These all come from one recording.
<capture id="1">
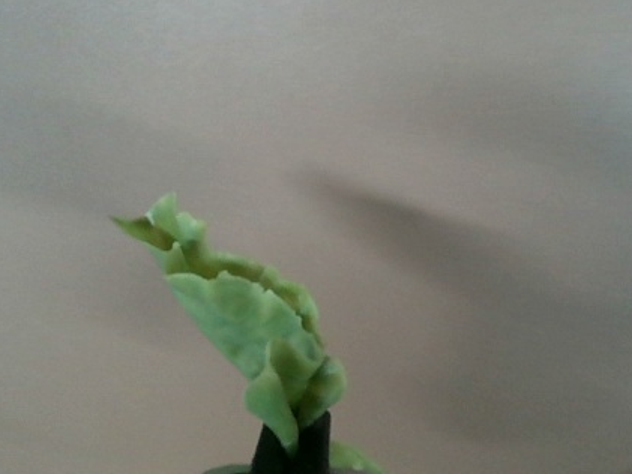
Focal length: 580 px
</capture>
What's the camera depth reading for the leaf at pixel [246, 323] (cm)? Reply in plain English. 13.7 centimeters, roughly.
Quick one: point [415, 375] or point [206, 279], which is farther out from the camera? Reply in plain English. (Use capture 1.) It's point [415, 375].
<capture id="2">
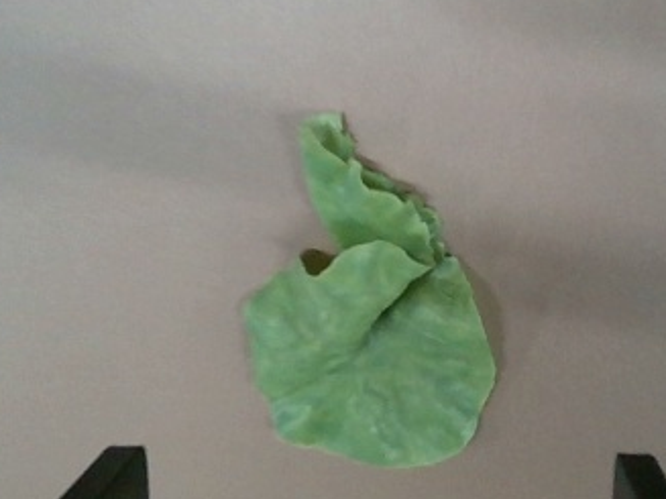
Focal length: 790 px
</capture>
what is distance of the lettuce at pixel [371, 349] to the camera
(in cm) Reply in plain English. 31.5 centimeters from the camera.
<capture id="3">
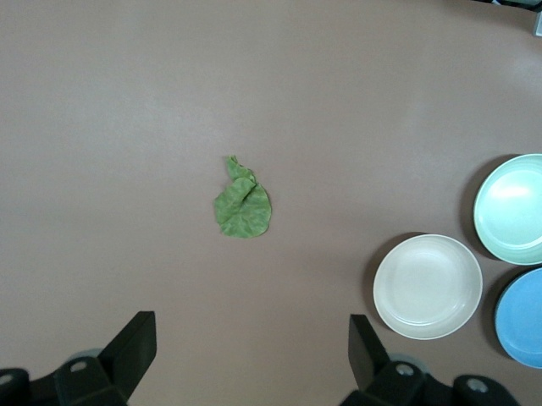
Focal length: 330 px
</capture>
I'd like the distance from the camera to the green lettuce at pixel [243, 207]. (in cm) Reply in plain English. Looks like 58.8 centimeters.
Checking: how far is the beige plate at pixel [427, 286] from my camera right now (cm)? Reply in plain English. Around 60.8 centimeters.
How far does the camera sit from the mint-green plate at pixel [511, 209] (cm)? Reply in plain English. Somewhere near 58.9 centimeters.
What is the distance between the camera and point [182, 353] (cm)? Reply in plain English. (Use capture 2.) It's about 34.2 centimeters away.
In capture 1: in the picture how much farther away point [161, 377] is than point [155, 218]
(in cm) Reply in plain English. My estimate is 19.7 centimeters.
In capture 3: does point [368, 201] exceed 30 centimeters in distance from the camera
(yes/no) Yes
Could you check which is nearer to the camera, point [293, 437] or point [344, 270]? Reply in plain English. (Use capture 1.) Point [293, 437] is the nearer one.
